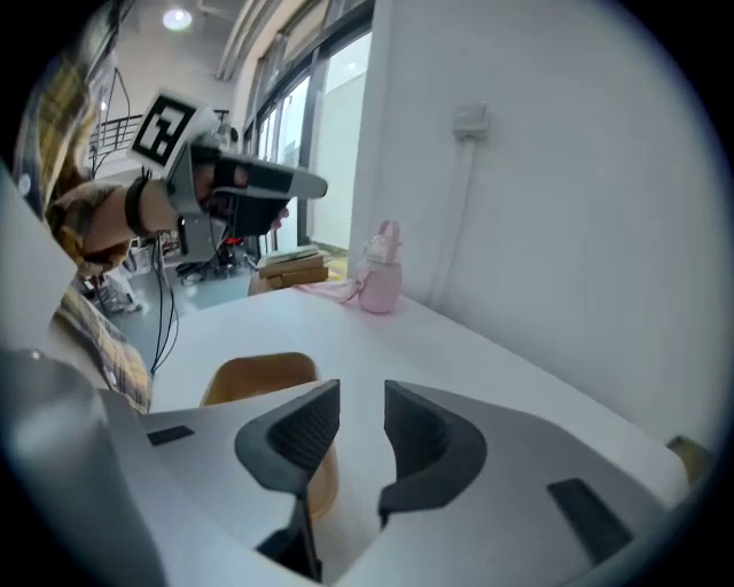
Q1. Looking at this photo, what's the depth of the pink bottle seen at (x=381, y=280)? Tell me briefly.
A1. Depth: 36.7 centimeters.

Q2. How far into the scene is the spot at pixel (x=295, y=232), counting from the camera? Tell me briefly.
A2. About 146.5 centimeters from the camera.

Q3. Report the depth value at the spot at pixel (x=428, y=203). Tell me briefly.
A3. It's 43.0 centimeters away.

Q4. what is distance of the spot at pixel (x=303, y=153) to the camera
Tell me briefly.
A4. The spot at pixel (x=303, y=153) sits about 113.6 centimeters away.

Q5. Report the depth value at the spot at pixel (x=243, y=253). Tell me briefly.
A5. I'd estimate 275.7 centimeters.

Q6. distance from camera to the spot at pixel (x=250, y=325)? Tell me briefly.
A6. Roughly 32.4 centimeters from the viewpoint.

